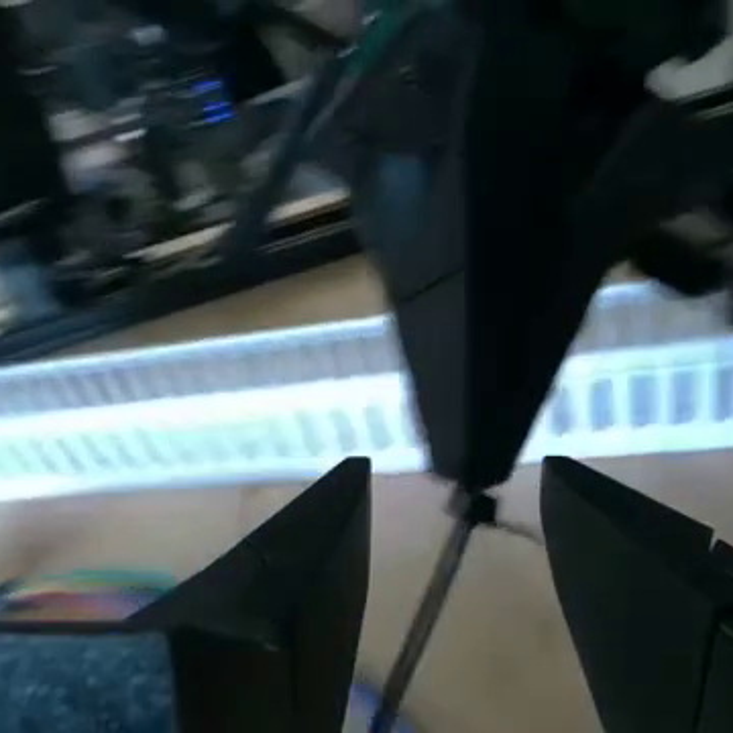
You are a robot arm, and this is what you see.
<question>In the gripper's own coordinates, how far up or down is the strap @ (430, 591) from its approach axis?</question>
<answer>down by 8.4 centimetres</answer>
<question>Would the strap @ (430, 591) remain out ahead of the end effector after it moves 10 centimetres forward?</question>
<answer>no</answer>
